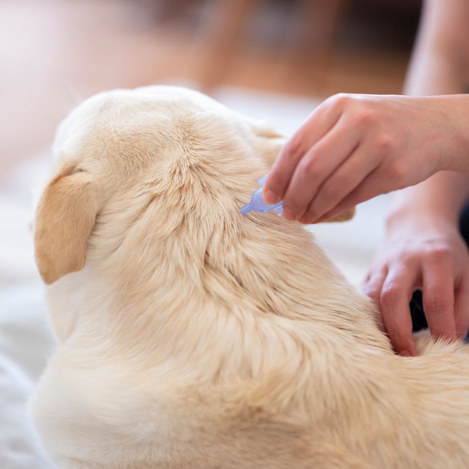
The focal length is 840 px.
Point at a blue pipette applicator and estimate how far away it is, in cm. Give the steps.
Position in the image: (261, 202)
Edge pixels: (251, 199), (282, 207)
Size in the image = √((282 − 251)² + (207 − 199)²) = 32 px
True size ≈ 2.4 cm
Depth = focal length × true size / size in the image = 840 × 2.4 / 32 = 63.0 cm
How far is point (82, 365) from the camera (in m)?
0.633
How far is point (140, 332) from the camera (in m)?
0.612
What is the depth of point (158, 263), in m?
0.611
